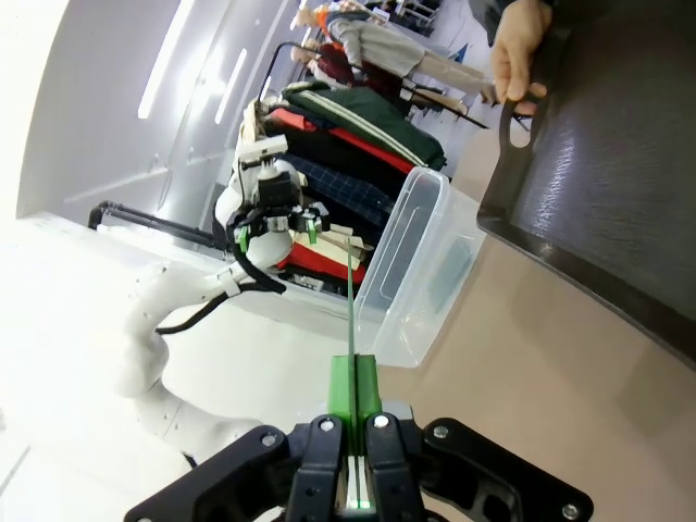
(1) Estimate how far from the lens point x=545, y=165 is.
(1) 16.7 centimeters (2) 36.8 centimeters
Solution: (2)
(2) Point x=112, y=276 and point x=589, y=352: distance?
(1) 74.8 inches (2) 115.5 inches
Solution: (1)
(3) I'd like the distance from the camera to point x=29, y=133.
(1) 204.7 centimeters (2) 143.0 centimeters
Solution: (2)
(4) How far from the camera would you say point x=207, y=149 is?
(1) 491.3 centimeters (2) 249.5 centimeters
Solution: (1)
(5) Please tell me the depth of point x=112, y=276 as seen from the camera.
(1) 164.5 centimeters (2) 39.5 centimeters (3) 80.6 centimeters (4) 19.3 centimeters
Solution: (1)
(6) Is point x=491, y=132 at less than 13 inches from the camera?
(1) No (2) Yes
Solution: (1)
